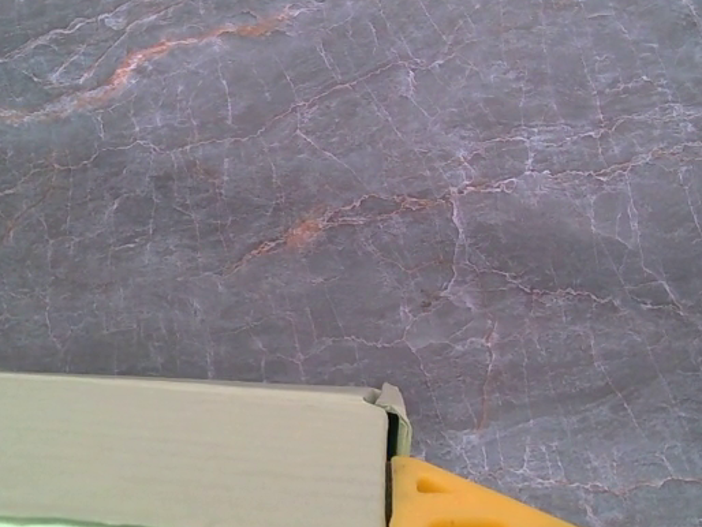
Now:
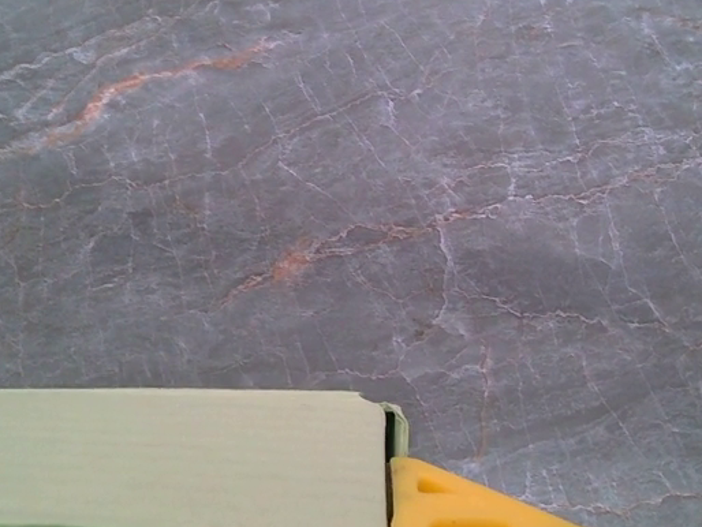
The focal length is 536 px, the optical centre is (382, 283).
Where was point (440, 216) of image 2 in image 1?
[454, 188]
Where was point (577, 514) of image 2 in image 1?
[573, 491]
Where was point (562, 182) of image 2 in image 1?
[581, 158]
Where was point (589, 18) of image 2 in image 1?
out of view
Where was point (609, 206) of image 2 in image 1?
[630, 184]
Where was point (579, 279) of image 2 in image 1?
[593, 257]
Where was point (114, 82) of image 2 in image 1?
[142, 48]
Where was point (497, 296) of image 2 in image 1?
[507, 271]
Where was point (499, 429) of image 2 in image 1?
[500, 403]
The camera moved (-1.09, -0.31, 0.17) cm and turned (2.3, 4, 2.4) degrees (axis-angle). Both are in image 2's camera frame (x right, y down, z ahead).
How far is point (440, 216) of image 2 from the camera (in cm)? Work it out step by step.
Same point in image 1: (454, 188)
Lens distortion: small
Without the rotation = (454, 188) rotated by (-2.3, -4, -2.4) degrees = (412, 208)
Disparity in x = 412 − 440 = -28 px
Pixels from centre = 412 − 382 = 30 px
Depth = (focal length × move right − pixels from centre × move ahead) / disparity = (536 × (-1.09) − 30 × 0.17) / (-28) = (-584.24 − 5.1) / (-28) = -589.34 / (-28) = 21.0 cm
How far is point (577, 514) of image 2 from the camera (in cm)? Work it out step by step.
Same point in image 1: (573, 491)
Lens distortion: small
Without the rotation = (573, 491) rotated by (-2.3, -4, -2.4) degrees = (543, 504)
Disparity in x = 543 − 577 = -34 px
Pixels from centre = 543 − 382 = 161 px
Depth = (focal length × move right − pixels from centre × move ahead) / disparity = (536 × (-1.09) − 161 × 0.17) / (-34) = (-584.24 − 27.37) / (-34) = -611.61 / (-34) = 18.0 cm
